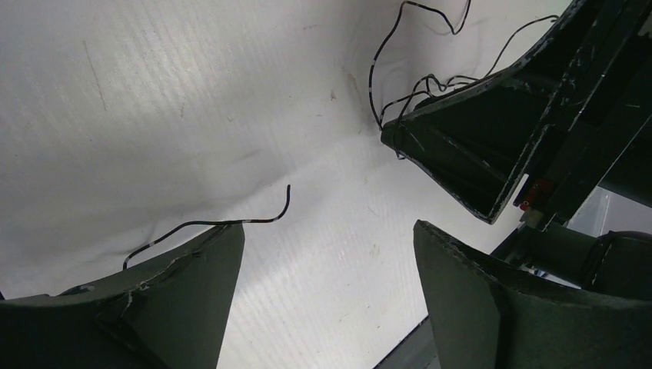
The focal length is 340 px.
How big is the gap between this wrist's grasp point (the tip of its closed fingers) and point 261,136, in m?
0.06

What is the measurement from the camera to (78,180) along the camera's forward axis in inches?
4.97

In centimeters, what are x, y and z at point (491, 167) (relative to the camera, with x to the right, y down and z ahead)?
(7.9, -1.1, 15.6)

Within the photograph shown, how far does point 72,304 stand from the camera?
0.185 ft

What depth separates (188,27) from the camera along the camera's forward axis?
0.13 metres

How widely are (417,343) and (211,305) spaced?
0.28m

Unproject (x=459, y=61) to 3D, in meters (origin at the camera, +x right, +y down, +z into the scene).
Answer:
(0.100, -0.095, 0.243)

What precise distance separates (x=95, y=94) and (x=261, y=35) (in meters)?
0.07

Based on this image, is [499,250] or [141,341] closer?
[141,341]

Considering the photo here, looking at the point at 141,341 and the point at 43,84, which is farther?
the point at 43,84

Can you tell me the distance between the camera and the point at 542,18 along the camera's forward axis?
0.977 ft

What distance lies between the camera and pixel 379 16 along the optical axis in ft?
0.62

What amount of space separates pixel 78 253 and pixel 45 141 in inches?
1.79

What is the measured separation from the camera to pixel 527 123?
13.7 cm

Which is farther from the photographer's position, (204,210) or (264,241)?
(264,241)

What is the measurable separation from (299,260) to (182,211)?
0.258 feet

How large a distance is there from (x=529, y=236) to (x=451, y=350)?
38.5 cm

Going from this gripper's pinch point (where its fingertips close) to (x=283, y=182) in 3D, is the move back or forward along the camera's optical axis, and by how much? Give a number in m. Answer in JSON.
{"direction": "forward", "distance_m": 0.032}

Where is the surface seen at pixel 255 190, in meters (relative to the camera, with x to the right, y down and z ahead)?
(-0.036, 0.001, 0.172)

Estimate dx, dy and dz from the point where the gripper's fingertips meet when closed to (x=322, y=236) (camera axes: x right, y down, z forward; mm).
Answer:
(-1, 11, 61)

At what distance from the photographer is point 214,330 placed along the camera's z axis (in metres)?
0.11

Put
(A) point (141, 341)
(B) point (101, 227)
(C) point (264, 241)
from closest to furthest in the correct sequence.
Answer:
1. (A) point (141, 341)
2. (B) point (101, 227)
3. (C) point (264, 241)

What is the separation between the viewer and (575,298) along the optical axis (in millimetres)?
65

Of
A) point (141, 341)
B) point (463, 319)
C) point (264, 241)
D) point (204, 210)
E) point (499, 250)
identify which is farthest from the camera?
point (499, 250)

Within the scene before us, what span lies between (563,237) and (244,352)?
0.39m

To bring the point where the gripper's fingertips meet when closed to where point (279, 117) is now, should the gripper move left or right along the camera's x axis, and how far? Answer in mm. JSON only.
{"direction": "left", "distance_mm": 22}

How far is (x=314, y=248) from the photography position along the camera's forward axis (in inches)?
8.23
